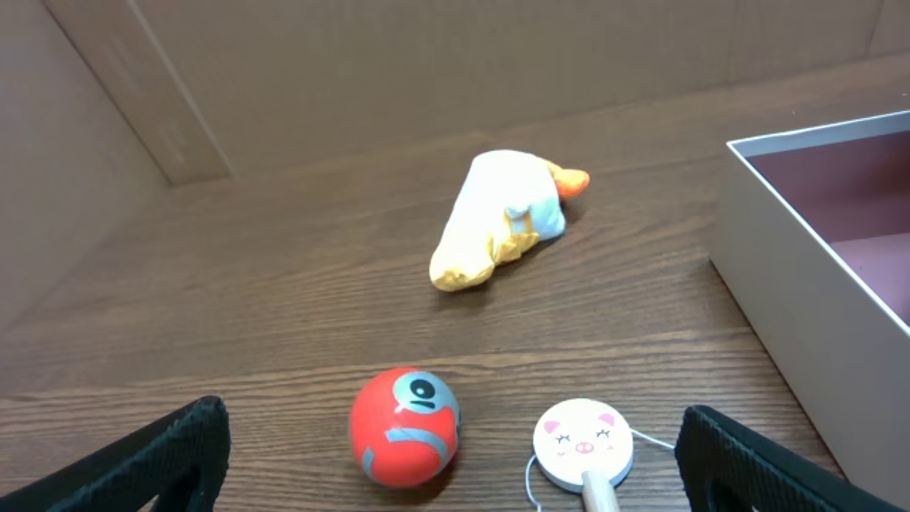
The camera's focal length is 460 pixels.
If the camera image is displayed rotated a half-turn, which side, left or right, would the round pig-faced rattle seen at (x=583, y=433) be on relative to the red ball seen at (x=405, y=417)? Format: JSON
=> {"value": "left"}
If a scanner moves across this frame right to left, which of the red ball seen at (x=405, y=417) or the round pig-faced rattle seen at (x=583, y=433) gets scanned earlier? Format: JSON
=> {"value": "the round pig-faced rattle"}
